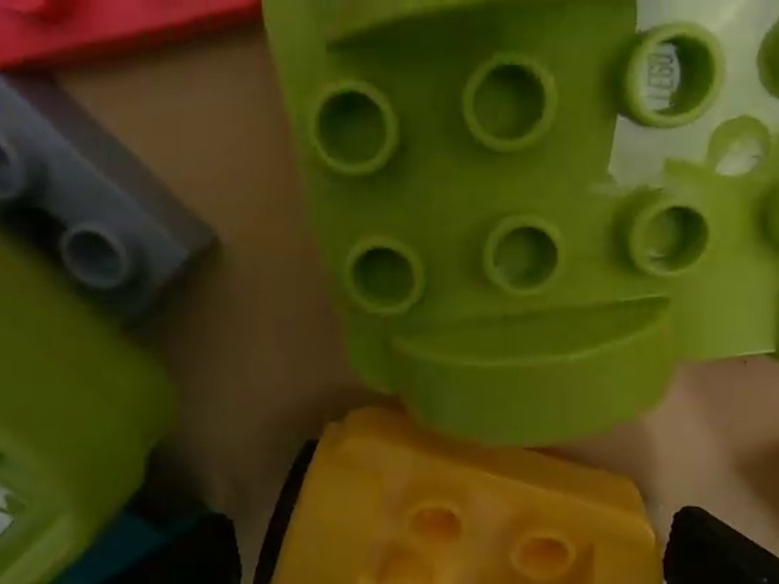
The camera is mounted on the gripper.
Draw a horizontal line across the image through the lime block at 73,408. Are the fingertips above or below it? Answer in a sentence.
The fingertips appear below the lime block at 73,408 in the image.

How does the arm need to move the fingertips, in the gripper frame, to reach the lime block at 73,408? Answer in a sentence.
The arm brings its fingertips to the lime block at 73,408 by translating the gripper 4 cm to the left, 4 cm up and 2 cm back.

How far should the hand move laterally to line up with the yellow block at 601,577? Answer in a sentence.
The left/right displacement of the yellow block at 601,577 relative to the tool tip is 2 cm to the right.

